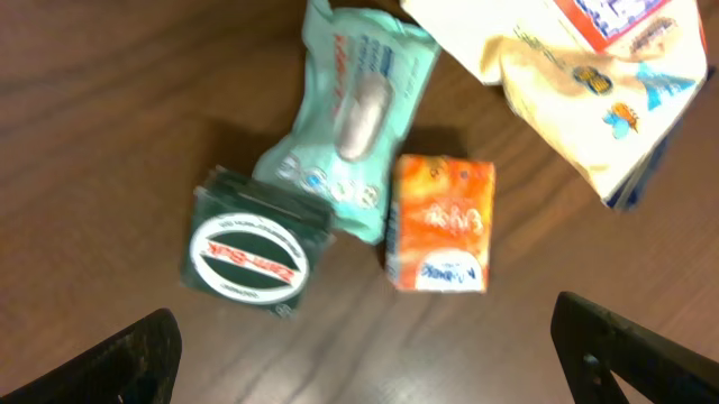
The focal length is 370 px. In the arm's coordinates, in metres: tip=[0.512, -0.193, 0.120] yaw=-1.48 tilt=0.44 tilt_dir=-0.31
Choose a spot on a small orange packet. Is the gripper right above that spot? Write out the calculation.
Small orange packet: pixel (443, 192)
Spot straight below the gripper: (320, 255)
Offset right in the image ~ 0.063 m
Offset up in the image ~ 0.037 m
Image right, in the arm's axes = (cos(yaw), sin(yaw)) = (cos(-1.48), sin(-1.48)) = (0.091, -0.996)
Image up, in the arm's axes = (-sin(yaw), cos(yaw)) = (0.996, 0.091)
Move = offset right * image right + offset up * image up = 0.063 * (0.091, -0.996) + 0.037 * (0.996, 0.091) = (0.043, -0.059) m
New position = tip + move = (0.512, -0.193) + (0.043, -0.059) = (0.555, -0.252) m
Length of the move = sqrt(0.043**2 + (-0.059)**2) = 0.073 m
Lined up (within 0.02 m)? 0.073 >= 0.02, so no
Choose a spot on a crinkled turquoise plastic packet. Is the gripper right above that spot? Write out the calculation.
Crinkled turquoise plastic packet: pixel (373, 54)
Spot straight below the gripper: (320, 255)
Offset right in the image ~ 0.024 m
Offset up in the image ~ 0.104 m
Image right, in the arm's axes = (cos(yaw), sin(yaw)) = (cos(-1.48), sin(-1.48)) = (0.091, -0.996)
Image up, in the arm's axes = (-sin(yaw), cos(yaw)) = (0.996, 0.091)
Move = offset right * image right + offset up * image up = 0.024 * (0.091, -0.996) + 0.104 * (0.996, 0.091) = (0.106, -0.014) m
New position = tip + move = (0.512, -0.193) + (0.106, -0.014) = (0.618, -0.207) m
Length of the move = sqrt(0.106**2 + (-0.014)**2) = 0.107 m
Lined up (within 0.02 m)? 0.107 >= 0.02, so no
